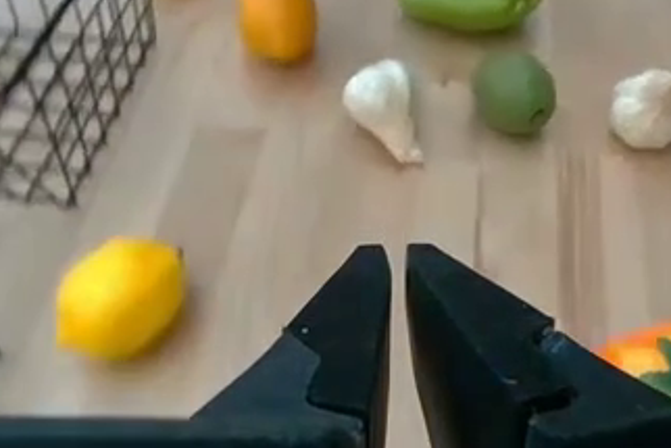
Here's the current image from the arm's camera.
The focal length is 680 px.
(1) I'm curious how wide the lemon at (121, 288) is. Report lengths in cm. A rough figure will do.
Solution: 6cm.
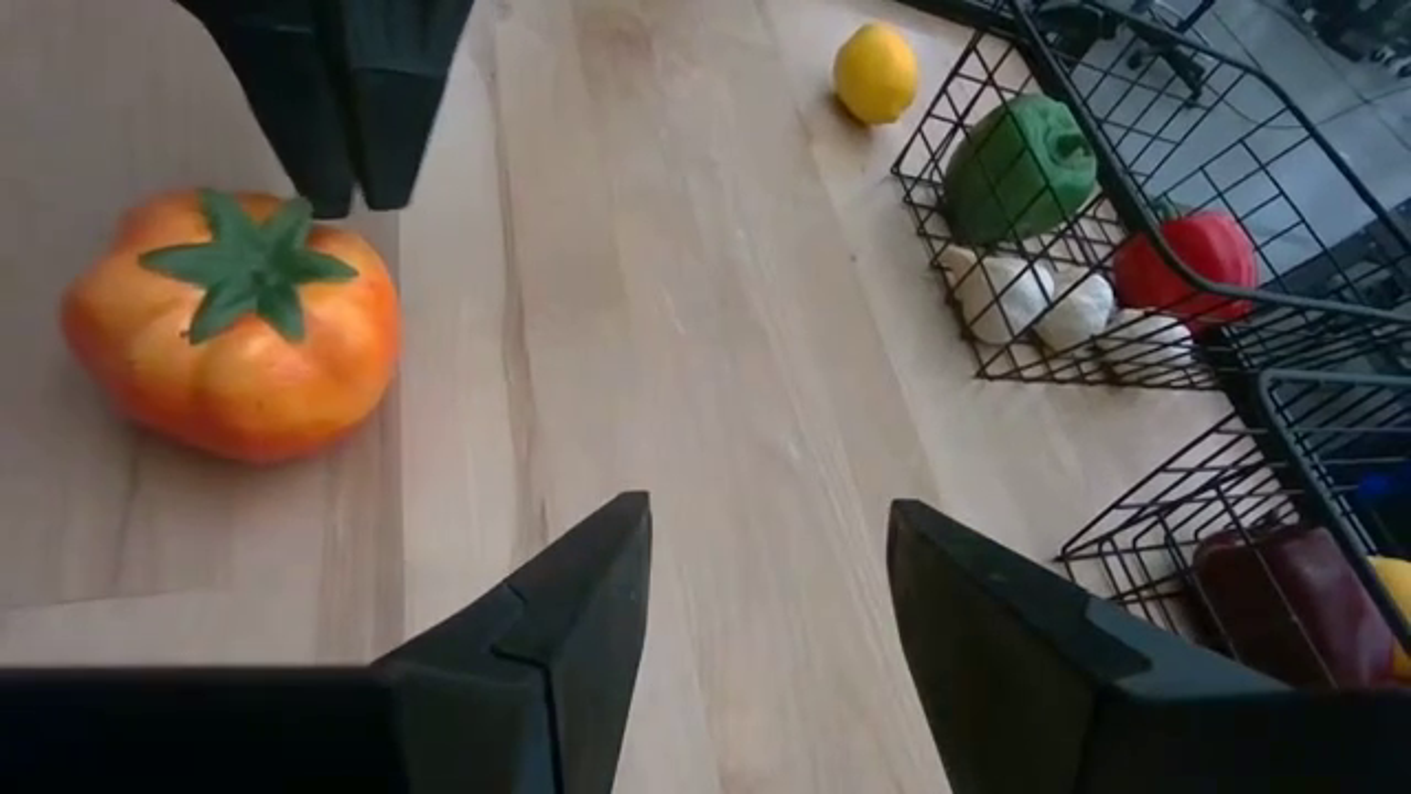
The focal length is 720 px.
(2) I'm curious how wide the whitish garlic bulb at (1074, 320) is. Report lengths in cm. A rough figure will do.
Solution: 3cm.
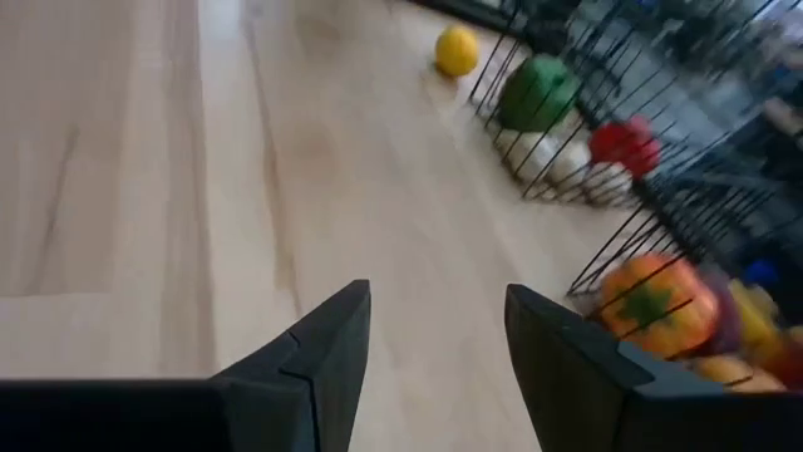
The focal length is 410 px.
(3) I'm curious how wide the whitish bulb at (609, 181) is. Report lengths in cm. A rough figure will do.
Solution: 5cm.
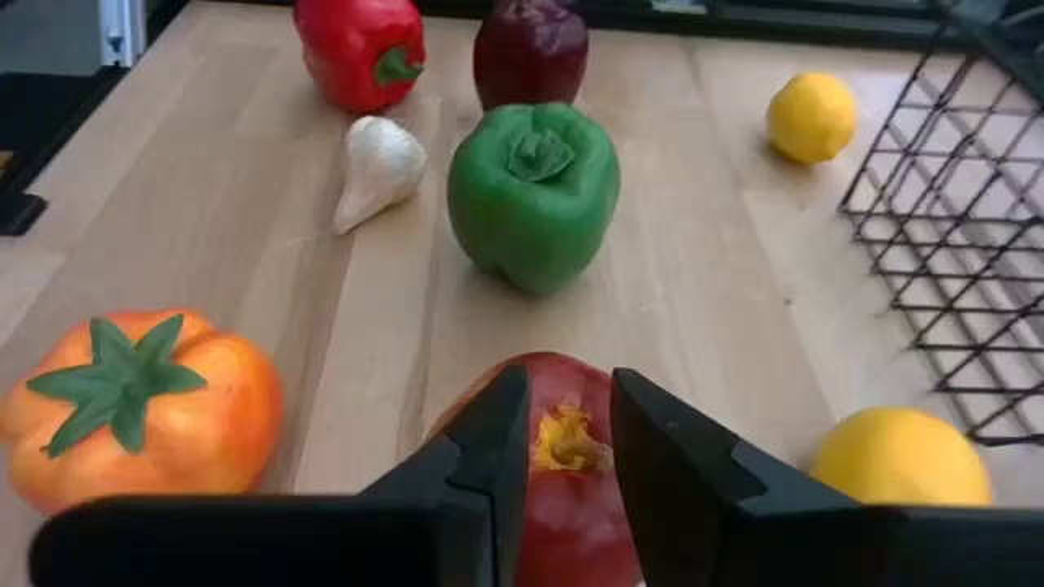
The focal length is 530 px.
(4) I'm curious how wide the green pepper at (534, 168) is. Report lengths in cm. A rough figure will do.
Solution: 7cm.
